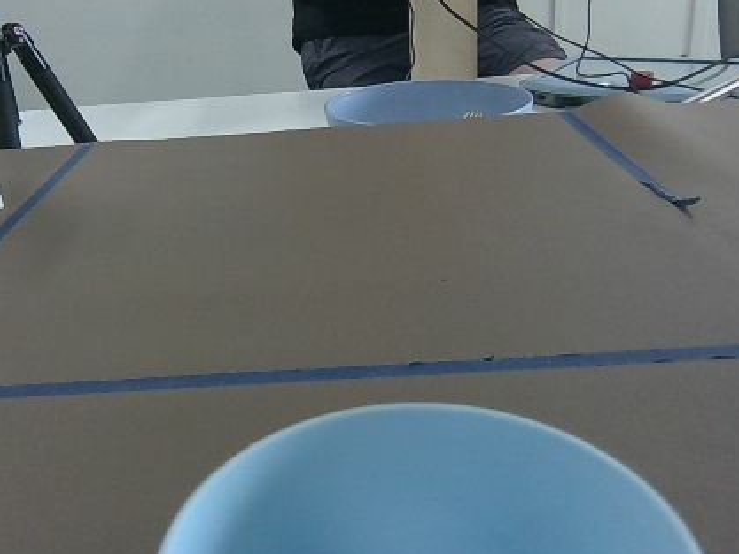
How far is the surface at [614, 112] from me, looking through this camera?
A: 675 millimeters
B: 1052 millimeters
A
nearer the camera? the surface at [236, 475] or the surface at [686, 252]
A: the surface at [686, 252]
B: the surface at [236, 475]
B
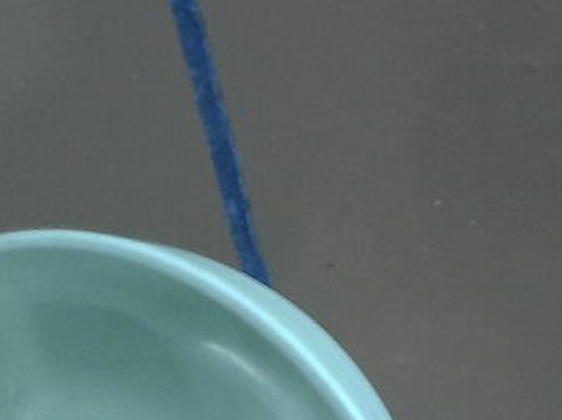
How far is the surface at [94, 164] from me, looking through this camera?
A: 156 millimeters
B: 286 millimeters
B
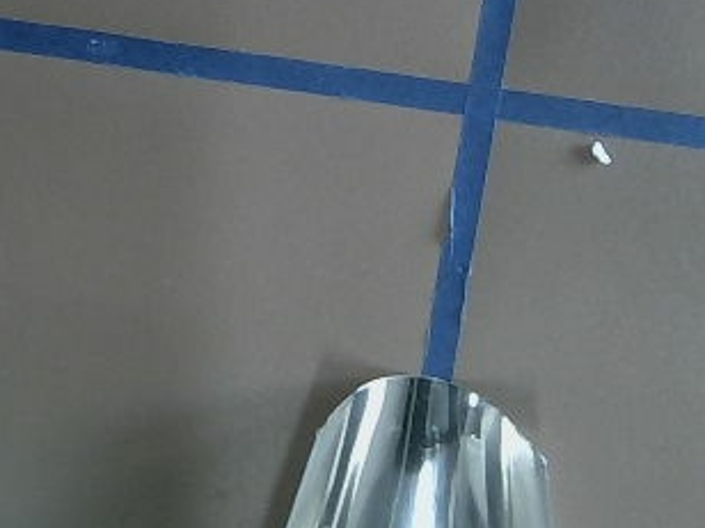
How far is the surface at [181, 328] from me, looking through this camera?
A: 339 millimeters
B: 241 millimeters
A
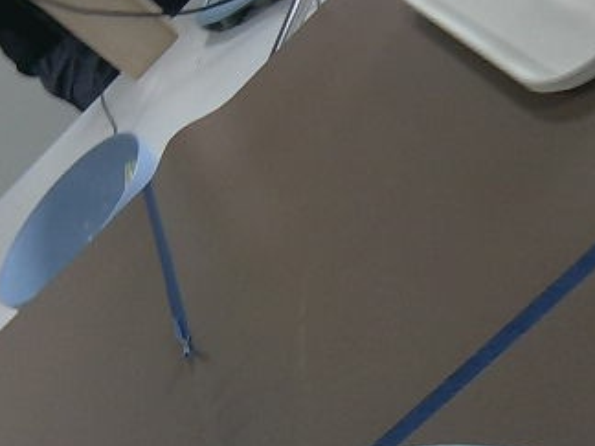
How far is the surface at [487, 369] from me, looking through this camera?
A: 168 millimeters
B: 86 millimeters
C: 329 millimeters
C
